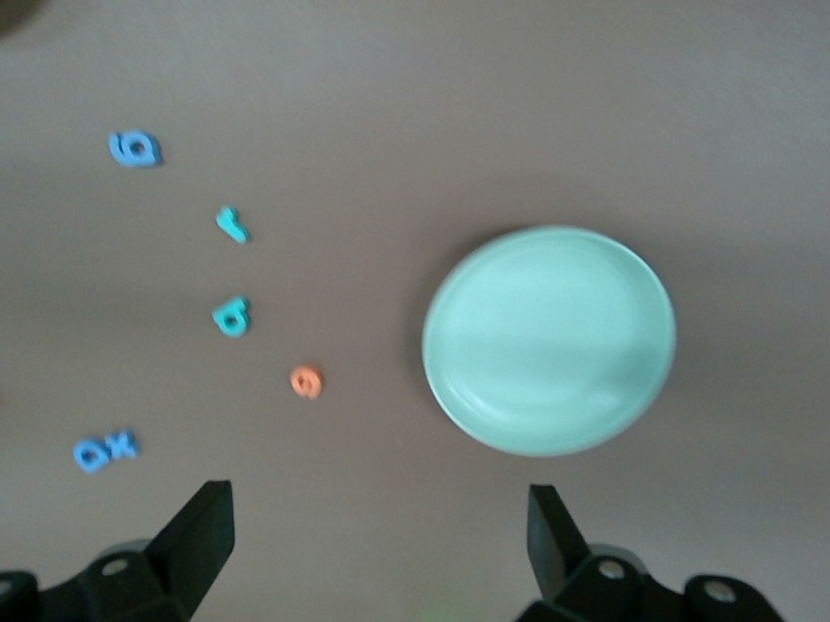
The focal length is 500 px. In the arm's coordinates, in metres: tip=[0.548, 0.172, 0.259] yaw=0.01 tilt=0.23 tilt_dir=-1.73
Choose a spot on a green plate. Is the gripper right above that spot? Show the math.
Green plate: pixel (549, 329)
Going straight down, the gripper lands at: (414, 278)
Gap right in the image ≈ 0.112 m
Gap up in the image ≈ -0.043 m
Image right, in the arm's axes = (cos(yaw), sin(yaw)) = (cos(0.01), sin(0.01)) = (1.000, 0.010)
Image up, in the arm's axes = (-sin(yaw), cos(yaw)) = (-0.010, 1.000)
Move = gap right × image right + gap up × image up = 0.112 × (1.000, 0.010) + (-0.043) × (-0.010, 1.000) = (0.112, -0.042) m
Goal = tip + move = (0.548, 0.172) + (0.112, -0.042) = (0.660, 0.130) m
Length of the move = √(0.112² + (-0.042)²) = 0.120 m
Lined up (within 0.02 m)? 0.120 ≥ 0.02, so no
